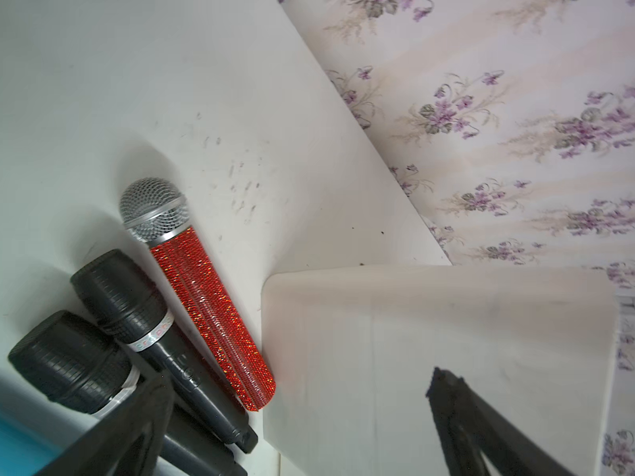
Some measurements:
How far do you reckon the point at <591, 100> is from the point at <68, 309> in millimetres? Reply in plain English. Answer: As the crow flies, the point at <591, 100> to the point at <68, 309> is 642 millimetres.
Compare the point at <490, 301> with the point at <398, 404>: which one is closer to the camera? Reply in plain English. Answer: In this photo, of the point at <490, 301> and the point at <398, 404>, the one closer to the camera is the point at <490, 301>.
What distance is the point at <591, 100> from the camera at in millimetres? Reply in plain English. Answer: The point at <591, 100> sits 388 millimetres from the camera.
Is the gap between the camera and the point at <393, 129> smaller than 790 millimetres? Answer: yes
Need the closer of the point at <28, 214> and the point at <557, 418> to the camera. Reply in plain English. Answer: Of the point at <557, 418> and the point at <28, 214>, the one nearer the lens is the point at <557, 418>.
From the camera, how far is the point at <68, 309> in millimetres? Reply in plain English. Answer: The range from the camera to the point at <68, 309> is 193 millimetres.
